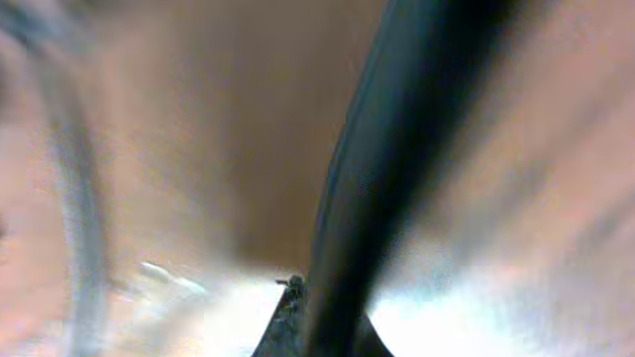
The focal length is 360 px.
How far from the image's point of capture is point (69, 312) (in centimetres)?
12.4

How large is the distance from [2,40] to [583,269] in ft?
0.62

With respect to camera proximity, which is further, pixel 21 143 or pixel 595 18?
pixel 21 143

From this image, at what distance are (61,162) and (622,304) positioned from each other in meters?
0.18

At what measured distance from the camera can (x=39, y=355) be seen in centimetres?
12.8

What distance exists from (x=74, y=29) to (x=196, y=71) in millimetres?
41

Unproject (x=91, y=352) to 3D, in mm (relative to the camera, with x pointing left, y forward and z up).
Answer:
(81, 126, -63)

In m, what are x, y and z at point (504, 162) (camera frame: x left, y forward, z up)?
(-0.052, 0.102, 0.004)

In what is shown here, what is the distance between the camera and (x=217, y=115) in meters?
0.11

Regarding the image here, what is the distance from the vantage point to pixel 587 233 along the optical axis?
4.04 inches

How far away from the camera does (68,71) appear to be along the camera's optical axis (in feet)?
0.36

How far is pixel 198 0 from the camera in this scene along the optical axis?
103mm

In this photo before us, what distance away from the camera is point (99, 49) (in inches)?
4.27

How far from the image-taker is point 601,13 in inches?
3.71

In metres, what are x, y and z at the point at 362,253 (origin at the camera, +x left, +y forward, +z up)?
(-0.014, 0.111, -0.023)

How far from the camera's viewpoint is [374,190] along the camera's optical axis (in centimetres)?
10.8

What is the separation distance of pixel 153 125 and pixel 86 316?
0.240 ft

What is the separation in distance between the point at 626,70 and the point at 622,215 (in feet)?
0.13

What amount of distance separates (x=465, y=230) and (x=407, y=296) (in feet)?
0.09
